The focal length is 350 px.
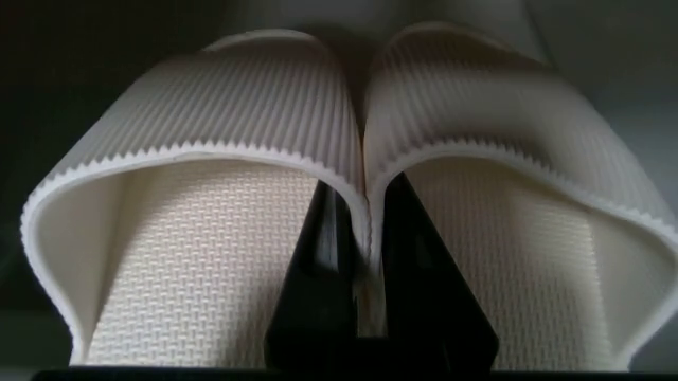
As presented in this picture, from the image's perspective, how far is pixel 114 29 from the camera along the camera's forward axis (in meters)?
0.24

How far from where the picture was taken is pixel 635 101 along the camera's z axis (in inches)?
8.83

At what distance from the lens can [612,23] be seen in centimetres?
23.8

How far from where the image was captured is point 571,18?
0.24 metres

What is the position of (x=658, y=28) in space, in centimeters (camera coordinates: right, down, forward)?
(19.7, -9.9, 21.1)

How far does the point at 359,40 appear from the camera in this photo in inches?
9.69

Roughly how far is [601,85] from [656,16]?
4.9 centimetres

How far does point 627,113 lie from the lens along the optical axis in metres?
0.23

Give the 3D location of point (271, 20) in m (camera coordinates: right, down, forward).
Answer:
(-0.046, -0.117, 0.239)

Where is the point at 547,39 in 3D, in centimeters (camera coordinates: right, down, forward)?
(15.5, -11.0, 25.3)

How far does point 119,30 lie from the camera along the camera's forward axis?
238 millimetres

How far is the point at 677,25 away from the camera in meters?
0.20

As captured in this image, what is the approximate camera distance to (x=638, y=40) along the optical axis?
22.3cm
